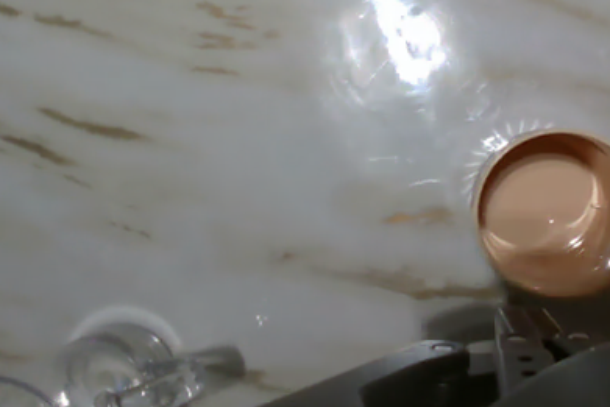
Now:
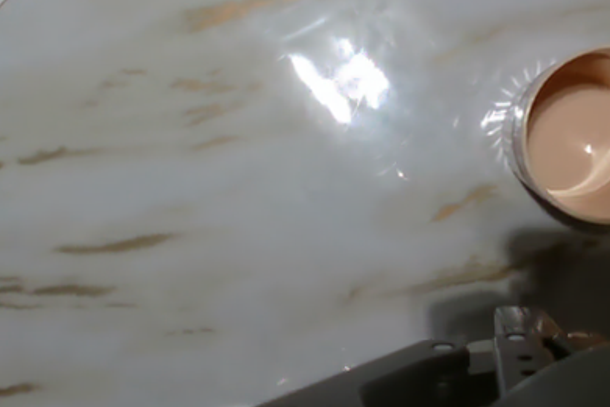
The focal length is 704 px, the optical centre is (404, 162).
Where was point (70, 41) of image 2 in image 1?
out of view
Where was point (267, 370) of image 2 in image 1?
[182, 293]
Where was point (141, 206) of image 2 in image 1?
[128, 101]
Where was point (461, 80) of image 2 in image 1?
[460, 106]
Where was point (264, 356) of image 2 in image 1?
[184, 279]
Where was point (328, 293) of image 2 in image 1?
[263, 248]
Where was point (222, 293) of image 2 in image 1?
[169, 209]
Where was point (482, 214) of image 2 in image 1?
[430, 235]
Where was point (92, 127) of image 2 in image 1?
[113, 12]
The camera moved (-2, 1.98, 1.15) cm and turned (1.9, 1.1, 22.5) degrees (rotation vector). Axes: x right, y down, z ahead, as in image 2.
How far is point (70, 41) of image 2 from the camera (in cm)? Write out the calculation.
In image 1: out of view, so can't triangulate
Depth ≈ 42.8 cm
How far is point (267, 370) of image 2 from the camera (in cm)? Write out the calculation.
In image 1: (182, 293)
Lens distortion: small
With the camera's turn undone = (182, 293) rotated by (-1.9, -1.1, -22.5) degrees = (238, 396)
Shift in x = 238 - 267 = -29 px
Pixels from centre = 238 - 404 = -166 px
Depth = (focal length * move right - pixels from centre * move ahead) / shift = (704 * (-2) - (-166) * 1.15) / (-29) = (-1408 - (-190.9)) / (-29) = -1217.1 / (-29) = 42.0 cm
